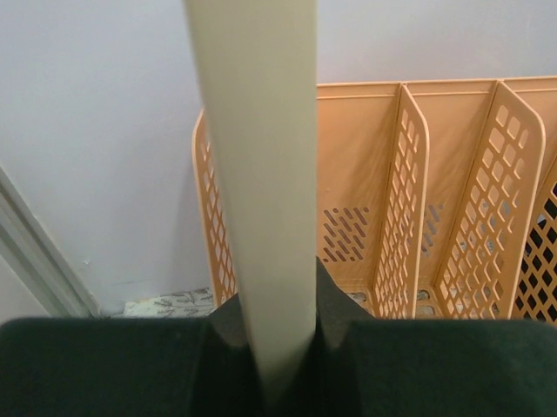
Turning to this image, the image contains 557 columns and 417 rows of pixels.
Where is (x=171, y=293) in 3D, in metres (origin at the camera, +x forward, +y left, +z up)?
(0.494, 0.138, -0.110)

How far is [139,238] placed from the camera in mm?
423

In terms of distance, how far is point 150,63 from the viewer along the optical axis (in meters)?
0.30

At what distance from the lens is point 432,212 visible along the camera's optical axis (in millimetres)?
387

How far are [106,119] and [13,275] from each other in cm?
17.6

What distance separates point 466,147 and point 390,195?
8.2 centimetres

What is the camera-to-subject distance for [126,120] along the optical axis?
1.092 feet

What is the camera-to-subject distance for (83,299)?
45.4 centimetres

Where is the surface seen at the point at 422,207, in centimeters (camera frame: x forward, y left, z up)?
(26.0, -10.3, 0.1)

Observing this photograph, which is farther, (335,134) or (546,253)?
(546,253)

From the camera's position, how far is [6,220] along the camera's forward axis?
0.35m

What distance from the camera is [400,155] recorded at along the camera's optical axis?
1.017 feet

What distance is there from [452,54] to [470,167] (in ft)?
0.35

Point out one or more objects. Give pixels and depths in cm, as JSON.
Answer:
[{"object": "rack", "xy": [452, 217], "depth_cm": 38.6}, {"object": "folder", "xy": [257, 175], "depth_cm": 5.5}]

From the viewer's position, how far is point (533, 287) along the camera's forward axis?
0.38 meters

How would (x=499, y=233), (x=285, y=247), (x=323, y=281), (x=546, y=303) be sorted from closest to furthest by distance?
1. (x=285, y=247)
2. (x=323, y=281)
3. (x=499, y=233)
4. (x=546, y=303)

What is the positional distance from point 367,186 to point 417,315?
7.12 inches

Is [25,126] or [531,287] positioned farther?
[531,287]
